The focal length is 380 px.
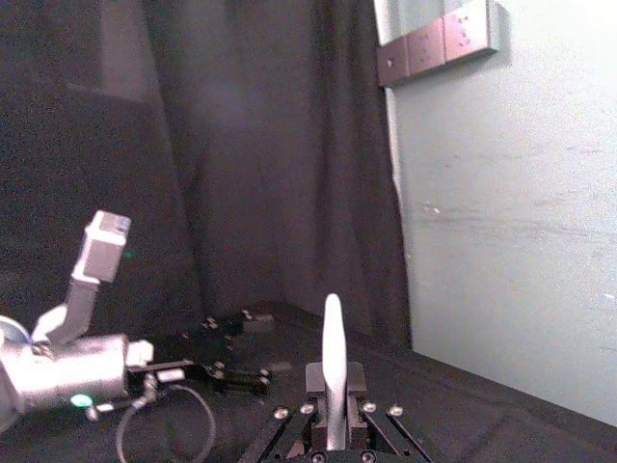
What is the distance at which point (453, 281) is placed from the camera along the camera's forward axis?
2.794 feet

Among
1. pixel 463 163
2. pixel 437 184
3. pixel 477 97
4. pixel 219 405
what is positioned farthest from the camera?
pixel 437 184

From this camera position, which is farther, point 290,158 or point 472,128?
point 290,158

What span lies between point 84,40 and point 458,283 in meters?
0.884

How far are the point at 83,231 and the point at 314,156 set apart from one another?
0.507 m

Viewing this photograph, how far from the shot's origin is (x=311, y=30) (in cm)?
85.0

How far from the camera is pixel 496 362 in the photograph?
0.796m

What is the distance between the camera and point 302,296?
92.7 centimetres

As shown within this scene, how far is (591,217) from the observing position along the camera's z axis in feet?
2.038

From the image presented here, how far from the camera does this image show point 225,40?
0.789m

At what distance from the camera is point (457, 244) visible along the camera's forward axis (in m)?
0.828

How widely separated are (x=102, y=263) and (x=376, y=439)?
246mm

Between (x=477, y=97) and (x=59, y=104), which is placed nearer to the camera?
(x=59, y=104)

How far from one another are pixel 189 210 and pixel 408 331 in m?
0.597

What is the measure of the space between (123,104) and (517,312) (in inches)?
34.04

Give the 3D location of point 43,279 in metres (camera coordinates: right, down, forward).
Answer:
(-0.487, 0.087, 0.695)

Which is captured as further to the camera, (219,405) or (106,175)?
(106,175)

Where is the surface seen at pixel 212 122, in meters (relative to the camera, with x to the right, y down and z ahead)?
(-0.202, -0.232, 0.802)

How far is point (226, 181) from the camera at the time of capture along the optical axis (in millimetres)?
831

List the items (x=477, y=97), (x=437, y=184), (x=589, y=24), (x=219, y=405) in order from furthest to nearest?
1. (x=437, y=184)
2. (x=477, y=97)
3. (x=589, y=24)
4. (x=219, y=405)

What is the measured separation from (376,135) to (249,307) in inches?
19.74

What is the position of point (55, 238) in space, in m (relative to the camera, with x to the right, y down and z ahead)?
(-0.466, 0.012, 0.695)

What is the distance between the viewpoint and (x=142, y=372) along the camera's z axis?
350 millimetres
